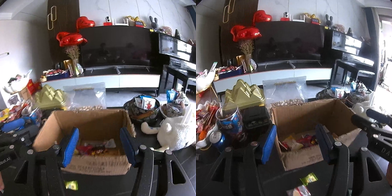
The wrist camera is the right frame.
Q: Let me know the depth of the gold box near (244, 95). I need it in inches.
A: The camera is 14 inches from the gold box near (244, 95).
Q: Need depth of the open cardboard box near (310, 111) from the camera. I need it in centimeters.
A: Estimated at 31 centimeters.
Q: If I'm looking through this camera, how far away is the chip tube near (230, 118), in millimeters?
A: About 239 millimeters.
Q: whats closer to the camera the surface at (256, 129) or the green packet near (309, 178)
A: The green packet near (309, 178) sits closer.
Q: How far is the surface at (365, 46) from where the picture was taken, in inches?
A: It's 57 inches away.
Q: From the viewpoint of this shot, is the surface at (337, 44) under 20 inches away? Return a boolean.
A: False
